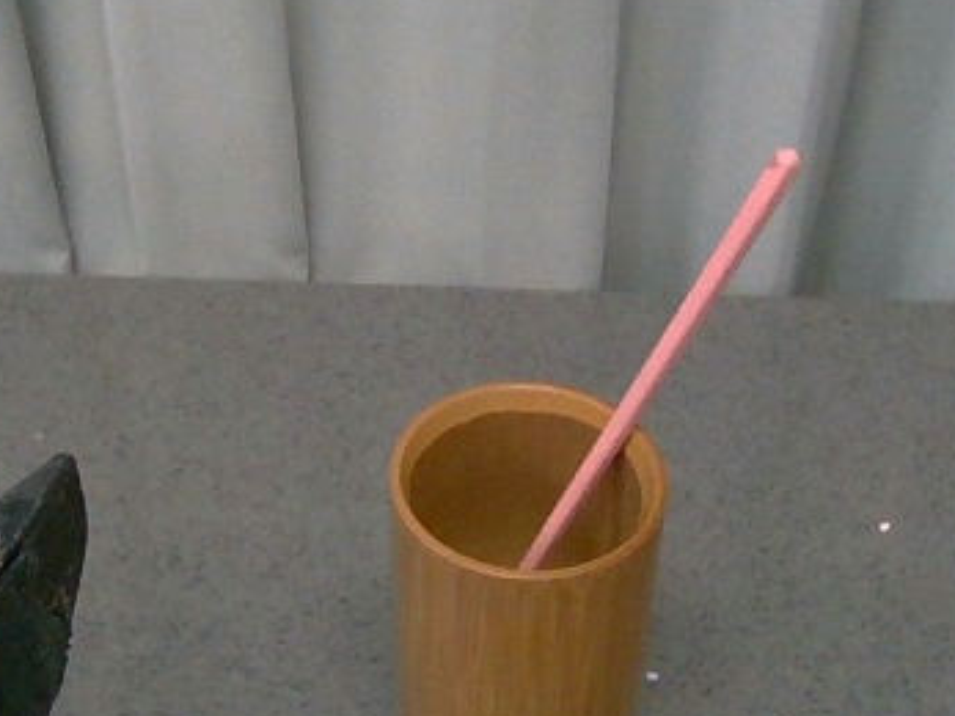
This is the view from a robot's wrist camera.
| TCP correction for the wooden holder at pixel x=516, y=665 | 17 millimeters right / 180 millimeters down |
